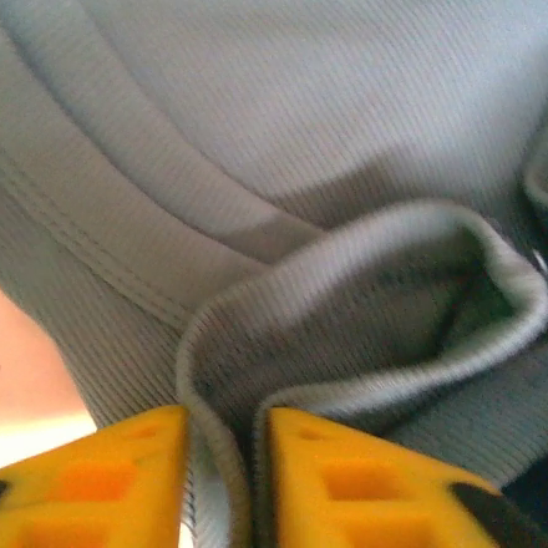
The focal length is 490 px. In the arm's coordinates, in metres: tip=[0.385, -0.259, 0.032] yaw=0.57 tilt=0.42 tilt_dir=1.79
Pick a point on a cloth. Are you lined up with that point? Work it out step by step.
Cloth: pixel (313, 181)
Where the gripper would land: (228, 431)
Offset right in the picture ≈ 0.023 m
Offset up in the picture ≈ 0.049 m
Picture right, in the arm's axes = (cos(yaw), sin(yaw)) = (cos(0.57), sin(0.57)) = (0.842, 0.540)
Picture up, in the arm's axes = (-sin(yaw), cos(yaw)) = (-0.540, 0.842)
Move = offset right × picture right + offset up × picture up = 0.023 × (0.842, 0.540) + 0.049 × (-0.540, 0.842) = (-0.007, 0.054) m
Target = tip + move = (0.385, -0.259) + (-0.007, 0.054) = (0.378, -0.205) m
Length of the move = √((-0.007)² + 0.054²) = 0.054 m
Lined up (within 0.02 m)? 0.054 ≥ 0.02, so no
